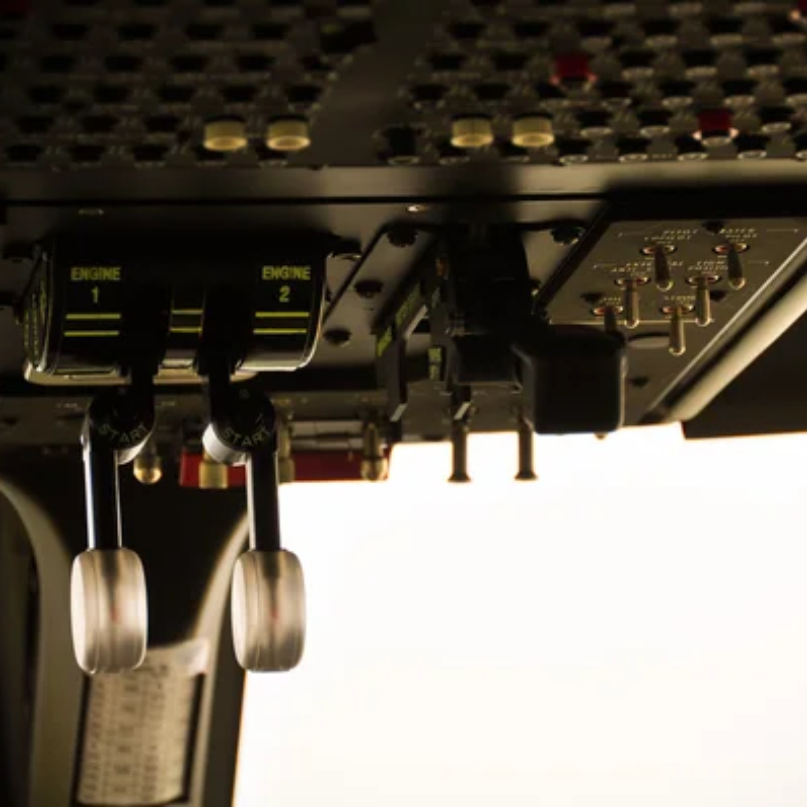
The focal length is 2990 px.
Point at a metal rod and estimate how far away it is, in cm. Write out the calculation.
Pixel: (102, 497)
Endpoints: (92, 441), (106, 548)
Span in the image = sqrt((106 - 92)**2 + (548 - 441)**2) = 108 px
True span ~ 4.6 cm
Depth = focal length * true span / span in the image = 2990 * 4.6 / 108 = 127.4 cm
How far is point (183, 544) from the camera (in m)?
1.711
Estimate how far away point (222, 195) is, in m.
1.229
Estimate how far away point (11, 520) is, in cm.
171.5
